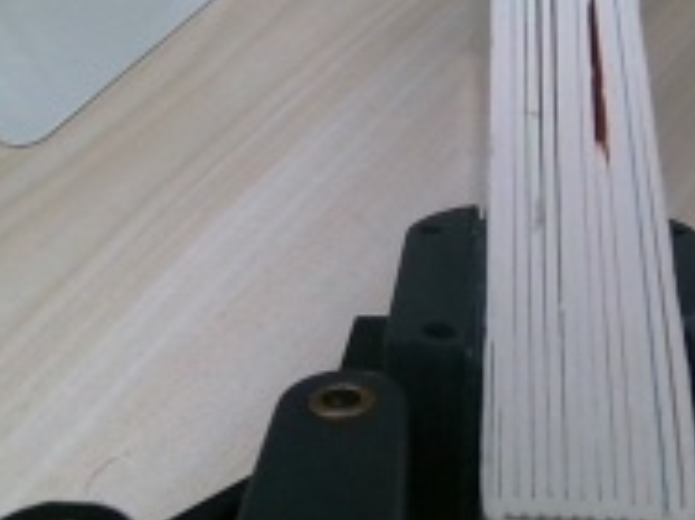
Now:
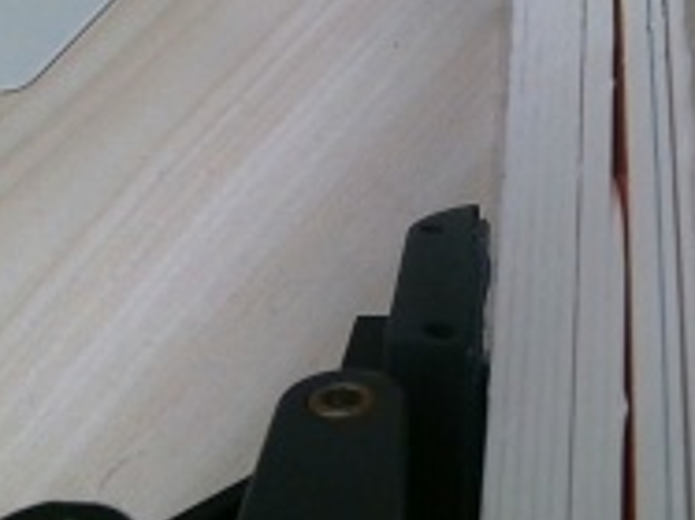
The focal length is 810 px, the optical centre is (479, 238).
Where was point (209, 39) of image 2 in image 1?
[208, 103]
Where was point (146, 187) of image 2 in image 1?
[145, 223]
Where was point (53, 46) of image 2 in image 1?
[67, 109]
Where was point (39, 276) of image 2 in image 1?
[39, 299]
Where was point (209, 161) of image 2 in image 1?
[204, 201]
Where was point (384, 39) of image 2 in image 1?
[362, 103]
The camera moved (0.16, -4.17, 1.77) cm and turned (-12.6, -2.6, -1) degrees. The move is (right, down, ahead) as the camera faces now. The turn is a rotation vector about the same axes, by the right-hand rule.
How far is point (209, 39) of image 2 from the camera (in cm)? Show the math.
Match in image 1: (208, 103)
Lens distortion: small
With the camera's turn undone = (208, 103) rotated by (12.6, 2.6, 1) degrees = (237, -92)
Shift in y = -92 - 39 = -131 px
Pixels from centre = -92 - 238 = -330 px
Depth = (focal length * move down - pixels from centre * move ahead) / shift = (810 * (-4.17) - (-330) * 1.77) / (-131) = (-3377.7 - (-584.1)) / (-131) = -2793.6 / (-131) = 21.3 cm
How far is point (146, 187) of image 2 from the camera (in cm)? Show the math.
Match in image 1: (145, 223)
Lens distortion: small
With the camera's turn undone = (145, 223) rotated by (12.6, 2.6, 1) degrees = (180, 37)
Shift in y = 37 - 187 = -150 px
Pixels from centre = 37 - 238 = -201 px
Depth = (focal length * move down - pixels from centre * move ahead) / shift = (810 * (-4.17) - (-201) * 1.77) / (-150) = (-3377.7 - (-355.77)) / (-150) = -3021.93 / (-150) = 20.1 cm
